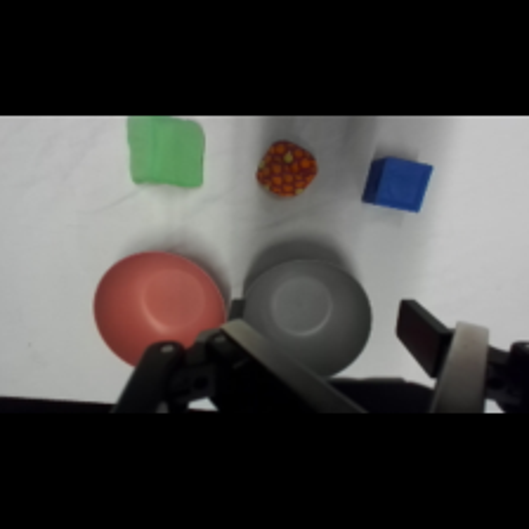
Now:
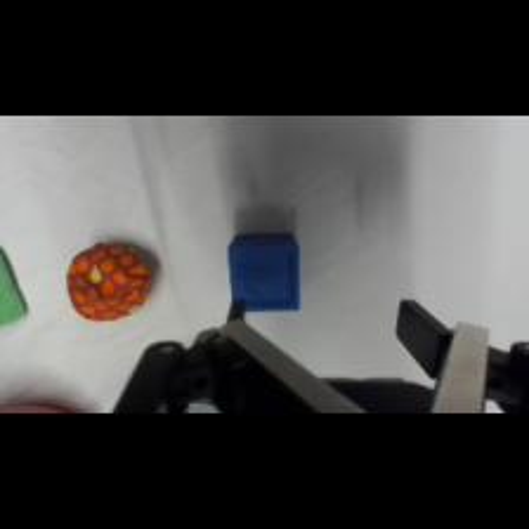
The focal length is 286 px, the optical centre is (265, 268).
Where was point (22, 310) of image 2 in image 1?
[199, 181]
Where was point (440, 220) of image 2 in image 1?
[507, 183]
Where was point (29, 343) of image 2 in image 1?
[193, 209]
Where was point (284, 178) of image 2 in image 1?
[416, 129]
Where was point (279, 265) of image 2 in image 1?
[415, 177]
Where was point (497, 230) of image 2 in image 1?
out of view
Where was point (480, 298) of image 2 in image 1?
[518, 245]
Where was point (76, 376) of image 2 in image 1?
[218, 244]
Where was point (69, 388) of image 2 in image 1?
[209, 252]
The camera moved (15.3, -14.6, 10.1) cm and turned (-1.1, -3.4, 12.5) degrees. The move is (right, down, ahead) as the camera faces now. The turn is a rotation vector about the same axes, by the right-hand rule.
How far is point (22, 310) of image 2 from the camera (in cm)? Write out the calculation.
Same point in image 1: (199, 181)
Lens distortion: small
Corrected for the turn = (199, 181) rotated by (1.1, 3.4, -12.5) degrees = (199, 191)
Parallax in x = 199 - 22 = 177 px
Pixels from centre = 199 - 265 = -66 px
Depth = (focal length * move right - pixels from centre * move ahead) / parallax = (286 * 15.3 - (-66) * 10.1) / 177 = (4375.8 - (-666.6)) / 177 = 5042.4 / 177 = 28.5 cm
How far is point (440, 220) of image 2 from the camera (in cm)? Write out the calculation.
Same point in image 1: (507, 183)
Lens distortion: small
Corrected for the turn = (507, 183) rotated by (1.1, 3.4, -12.5) degrees = (513, 117)
Parallax in y = 117 - 220 = -103 px
Pixels from centre = 117 - 268 = -151 px
Depth = (focal length * move down - pixels from centre * move ahead) / parallax = (286 * (-14.6) - (-151) * 10.1) / (-103) = (-4175.6 - (-1525.1)) / (-103) = -2650.5 / (-103) = 25.7 cm
